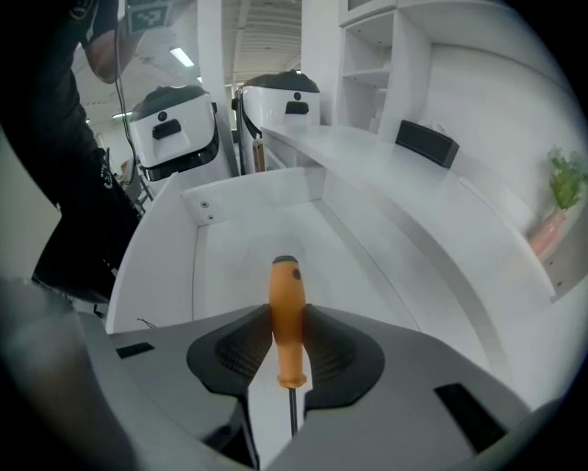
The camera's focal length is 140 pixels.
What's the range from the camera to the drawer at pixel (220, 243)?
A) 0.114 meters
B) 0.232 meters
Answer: B) 0.232 meters
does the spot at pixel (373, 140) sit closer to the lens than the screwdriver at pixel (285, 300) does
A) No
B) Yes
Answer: A) No
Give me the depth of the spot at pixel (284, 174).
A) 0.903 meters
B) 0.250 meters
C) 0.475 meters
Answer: B) 0.250 meters
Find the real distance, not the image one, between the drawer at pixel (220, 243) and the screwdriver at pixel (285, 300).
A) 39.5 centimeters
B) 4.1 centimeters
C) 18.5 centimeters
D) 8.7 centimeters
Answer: C) 18.5 centimeters
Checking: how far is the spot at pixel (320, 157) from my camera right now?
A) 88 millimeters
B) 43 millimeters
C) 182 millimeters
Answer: C) 182 millimeters
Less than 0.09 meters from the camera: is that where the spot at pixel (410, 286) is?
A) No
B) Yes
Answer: A) No
